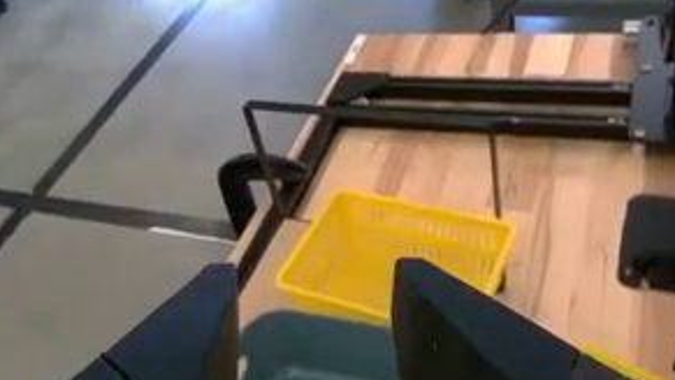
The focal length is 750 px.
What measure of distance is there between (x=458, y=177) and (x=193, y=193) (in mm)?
1535

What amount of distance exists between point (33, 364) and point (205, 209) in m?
0.632

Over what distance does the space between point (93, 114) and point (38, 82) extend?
45.9 centimetres

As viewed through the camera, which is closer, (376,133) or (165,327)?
(165,327)

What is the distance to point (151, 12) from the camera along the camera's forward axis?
321.9 centimetres

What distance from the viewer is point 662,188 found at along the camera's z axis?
0.724 metres

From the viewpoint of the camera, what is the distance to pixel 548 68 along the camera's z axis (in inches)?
34.55

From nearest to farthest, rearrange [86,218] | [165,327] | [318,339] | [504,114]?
[165,327] < [318,339] < [504,114] < [86,218]

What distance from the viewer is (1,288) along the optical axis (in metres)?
2.060

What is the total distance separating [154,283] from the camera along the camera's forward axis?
196.7 centimetres

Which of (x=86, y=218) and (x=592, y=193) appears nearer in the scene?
(x=592, y=193)

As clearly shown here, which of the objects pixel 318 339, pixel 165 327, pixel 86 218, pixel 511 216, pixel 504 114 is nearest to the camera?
pixel 165 327

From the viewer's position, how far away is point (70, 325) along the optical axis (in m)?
1.904

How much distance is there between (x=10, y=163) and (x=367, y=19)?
4.578 feet

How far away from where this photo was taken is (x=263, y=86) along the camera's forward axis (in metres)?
2.583

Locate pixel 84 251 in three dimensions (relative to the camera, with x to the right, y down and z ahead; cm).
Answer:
(-73.2, 17.9, 210.7)

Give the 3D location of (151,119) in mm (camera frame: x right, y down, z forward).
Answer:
(-651, -247, 2566)

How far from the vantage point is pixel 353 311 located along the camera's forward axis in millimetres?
560

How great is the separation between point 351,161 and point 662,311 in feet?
1.124

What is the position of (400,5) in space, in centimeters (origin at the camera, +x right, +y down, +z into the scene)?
(22.6, -69.1, 284.4)

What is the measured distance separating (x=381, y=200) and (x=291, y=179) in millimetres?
167

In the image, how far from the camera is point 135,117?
2.599 metres

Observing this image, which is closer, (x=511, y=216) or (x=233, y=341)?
(x=233, y=341)
